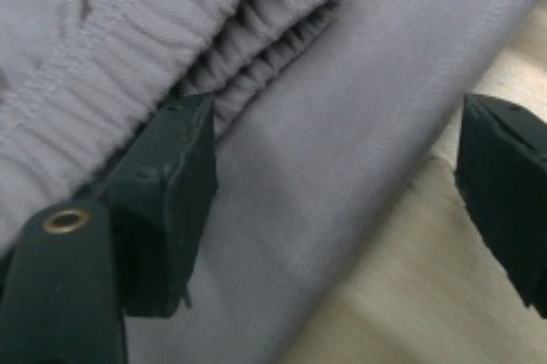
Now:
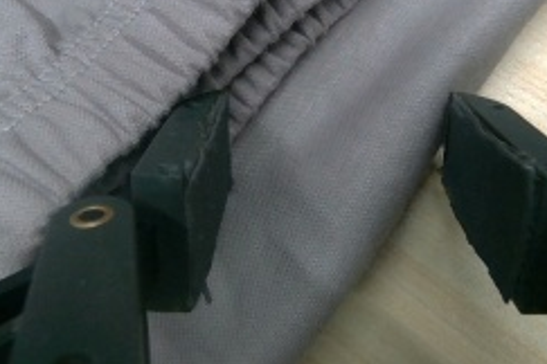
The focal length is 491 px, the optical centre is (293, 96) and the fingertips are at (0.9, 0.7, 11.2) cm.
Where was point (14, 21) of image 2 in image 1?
out of view
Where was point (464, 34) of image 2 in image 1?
[412, 81]
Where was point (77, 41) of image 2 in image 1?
[20, 90]
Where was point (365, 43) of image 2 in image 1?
[316, 85]
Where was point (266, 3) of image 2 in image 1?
[211, 50]
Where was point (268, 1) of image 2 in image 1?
[214, 47]
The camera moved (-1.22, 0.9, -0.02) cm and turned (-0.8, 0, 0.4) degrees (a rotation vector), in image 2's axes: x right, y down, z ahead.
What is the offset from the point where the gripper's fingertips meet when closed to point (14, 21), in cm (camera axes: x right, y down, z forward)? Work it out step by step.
Same point in image 1: out of view, so can't triangulate
Depth by eye ≈ 10.3 cm
Right of the camera = (x − centre x) × depth / focal length = (14 − 293) × 10.3 / 491 = -5.9 cm
Down from the camera = (y − centre y) × depth / focal length = (21 − 96) × 10.3 / 491 = -1.6 cm
Offset = (right, down, depth) − fingertips = (-5.9, -1.6, 10.3) − (0.9, 0.7, 11.2) = (-6.8, -2.3, -0.9) cm
Between the fingers? no
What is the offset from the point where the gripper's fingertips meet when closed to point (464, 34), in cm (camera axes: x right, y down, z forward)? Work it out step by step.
Same point in image 1: (412, 81)
Lens distortion: small
With the camera's turn undone = (412, 81) rotated by (0.8, 0, -0.4) degrees = (412, 73)
Parallax in x = 412 − 464 = -52 px
Pixels from centre = 412 − 293 = 119 px
Depth = (focal length × move right − pixels from centre × move ahead) / parallax = (491 × (-1.22) − 119 × (-0.02)) / (-52) = (-599.02 − (-2.38)) / (-52) = -596.64 / (-52) = 11.5 cm
Right of the camera = (x − centre x) × depth / focal length = (464 − 293) × 11.5 / 491 = 4.0 cm
Down from the camera = (y − centre y) × depth / focal length = (34 − 96) × 11.5 / 491 = -1.5 cm
Offset = (right, down, depth) − fingertips = (4.0, -1.5, 11.5) − (0.9, 0.7, 11.2) = (3.1, -2.2, 0.3) cm
Between the fingers? no
